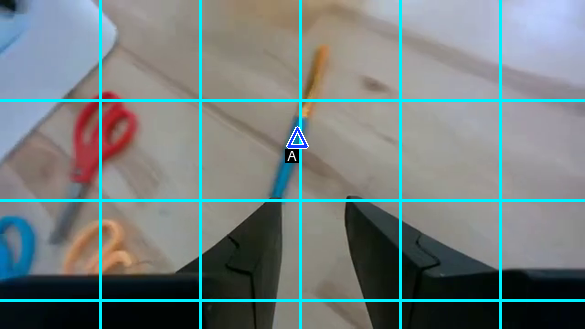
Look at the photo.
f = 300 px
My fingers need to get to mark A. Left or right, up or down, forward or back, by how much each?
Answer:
0.6 cm left; 0.2 cm up; 9.3 cm forward
